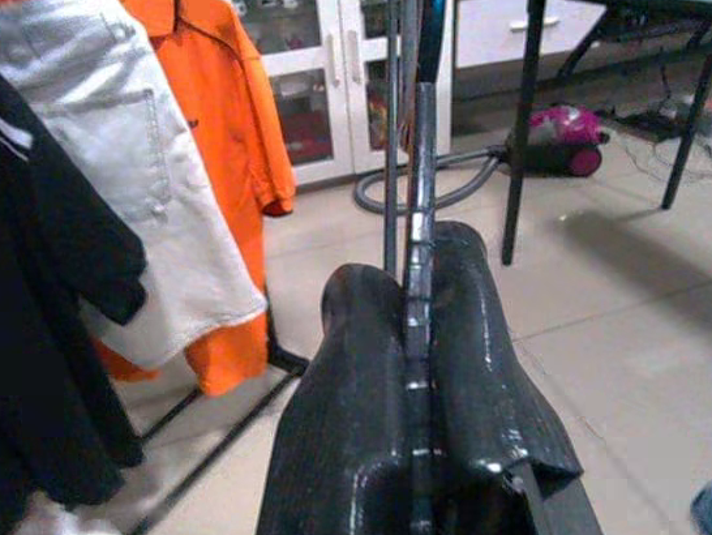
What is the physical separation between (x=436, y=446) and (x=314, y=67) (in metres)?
1.492

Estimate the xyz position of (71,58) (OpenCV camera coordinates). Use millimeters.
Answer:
(-271, -199, 499)

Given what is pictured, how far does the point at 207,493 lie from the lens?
0.900 metres

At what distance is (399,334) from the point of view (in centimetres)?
7.3

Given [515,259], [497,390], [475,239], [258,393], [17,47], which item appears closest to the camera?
[497,390]

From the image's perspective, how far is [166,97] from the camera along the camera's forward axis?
1.834 feet

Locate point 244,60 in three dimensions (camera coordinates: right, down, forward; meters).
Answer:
(-0.134, -0.248, 0.631)

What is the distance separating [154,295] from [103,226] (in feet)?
0.466

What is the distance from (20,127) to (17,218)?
85mm

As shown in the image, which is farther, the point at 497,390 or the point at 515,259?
the point at 515,259

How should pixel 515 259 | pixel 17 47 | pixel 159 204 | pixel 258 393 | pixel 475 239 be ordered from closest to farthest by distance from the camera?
pixel 475 239
pixel 17 47
pixel 159 204
pixel 258 393
pixel 515 259

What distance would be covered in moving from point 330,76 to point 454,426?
4.931 ft

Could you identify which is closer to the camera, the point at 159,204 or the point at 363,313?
the point at 363,313

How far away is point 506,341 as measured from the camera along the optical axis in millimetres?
73

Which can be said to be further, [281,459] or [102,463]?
[102,463]

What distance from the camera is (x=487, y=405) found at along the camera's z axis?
0.061 metres

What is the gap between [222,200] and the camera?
2.337ft

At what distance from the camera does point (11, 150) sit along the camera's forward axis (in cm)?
46.9

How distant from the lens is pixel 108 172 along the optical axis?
56.1 cm

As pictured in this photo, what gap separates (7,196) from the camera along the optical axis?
0.483m

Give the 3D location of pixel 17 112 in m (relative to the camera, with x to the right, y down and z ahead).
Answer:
(-0.298, -0.136, 0.464)

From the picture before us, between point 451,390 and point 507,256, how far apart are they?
50.54 inches

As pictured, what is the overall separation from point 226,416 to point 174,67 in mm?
657
